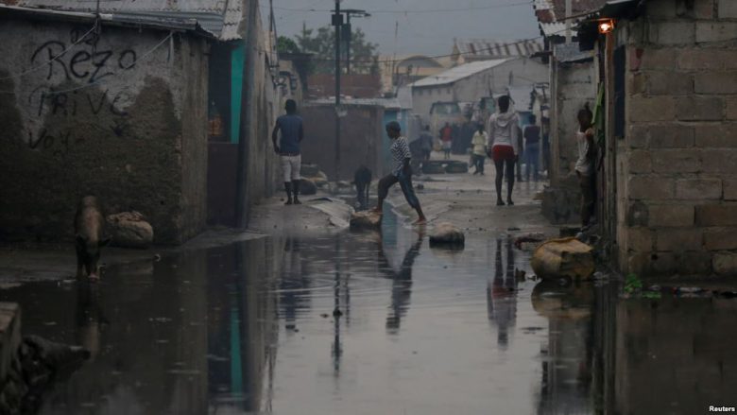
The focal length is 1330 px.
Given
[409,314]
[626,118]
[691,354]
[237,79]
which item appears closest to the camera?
[691,354]

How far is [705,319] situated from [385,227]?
462 inches

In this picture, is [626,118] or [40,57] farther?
[40,57]

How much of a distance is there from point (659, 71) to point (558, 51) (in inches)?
442

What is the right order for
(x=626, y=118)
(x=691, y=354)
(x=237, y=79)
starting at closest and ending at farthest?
(x=691, y=354), (x=626, y=118), (x=237, y=79)

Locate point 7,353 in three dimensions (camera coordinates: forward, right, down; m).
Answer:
(7.30, -1.98, 0.80)

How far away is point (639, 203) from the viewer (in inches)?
510

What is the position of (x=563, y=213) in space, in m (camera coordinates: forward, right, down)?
(20.44, 2.99, 0.09)

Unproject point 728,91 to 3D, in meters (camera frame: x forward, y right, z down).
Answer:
(12.89, 3.48, -1.12)

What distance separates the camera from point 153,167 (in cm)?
1673

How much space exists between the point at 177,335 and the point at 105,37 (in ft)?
25.3

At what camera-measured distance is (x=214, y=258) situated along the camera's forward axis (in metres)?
15.9

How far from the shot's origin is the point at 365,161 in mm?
46500

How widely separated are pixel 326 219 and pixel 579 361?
13.7 m

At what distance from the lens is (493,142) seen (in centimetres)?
2309

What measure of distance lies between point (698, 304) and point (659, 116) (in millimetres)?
2329

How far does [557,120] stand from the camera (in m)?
22.8

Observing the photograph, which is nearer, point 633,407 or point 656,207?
point 633,407

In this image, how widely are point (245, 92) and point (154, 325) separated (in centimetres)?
1081

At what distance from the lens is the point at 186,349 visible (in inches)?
364

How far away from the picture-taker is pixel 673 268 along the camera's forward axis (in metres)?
12.9

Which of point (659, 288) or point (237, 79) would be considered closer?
point (659, 288)

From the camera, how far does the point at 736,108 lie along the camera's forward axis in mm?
12906
